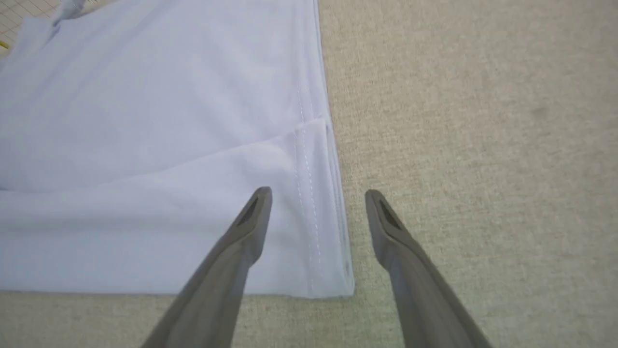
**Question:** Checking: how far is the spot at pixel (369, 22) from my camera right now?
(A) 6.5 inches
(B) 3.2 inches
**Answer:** (A)

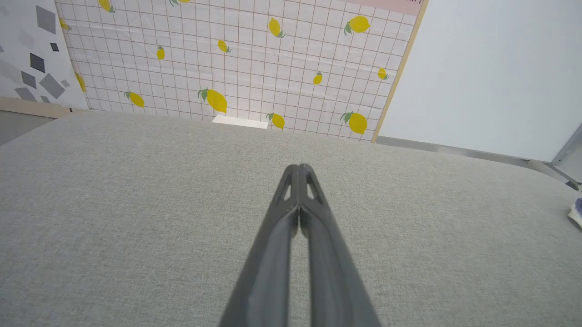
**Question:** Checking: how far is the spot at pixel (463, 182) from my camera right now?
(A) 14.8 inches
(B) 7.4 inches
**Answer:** (A)

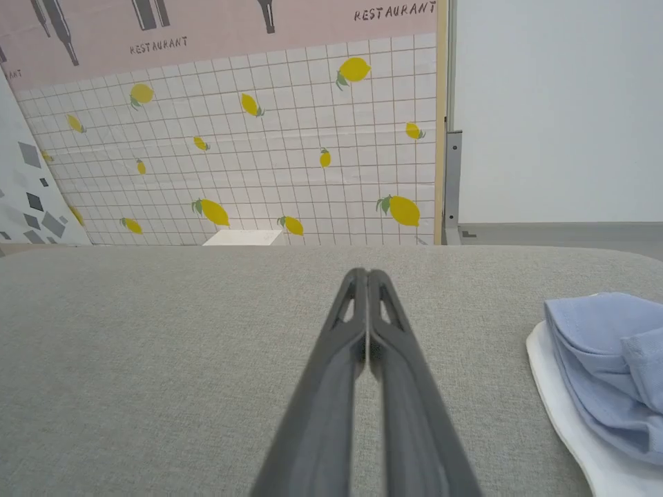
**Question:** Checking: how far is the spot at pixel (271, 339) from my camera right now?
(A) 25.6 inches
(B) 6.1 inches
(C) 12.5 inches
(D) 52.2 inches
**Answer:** (C)

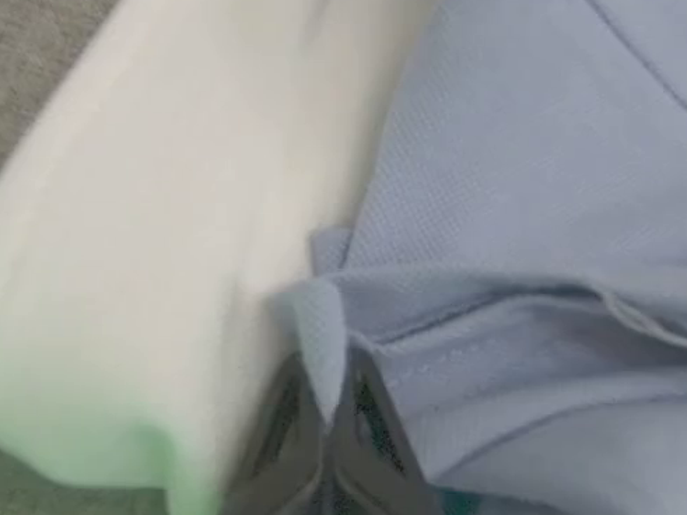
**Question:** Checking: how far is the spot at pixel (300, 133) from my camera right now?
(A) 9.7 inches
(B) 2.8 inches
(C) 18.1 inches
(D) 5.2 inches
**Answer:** (D)

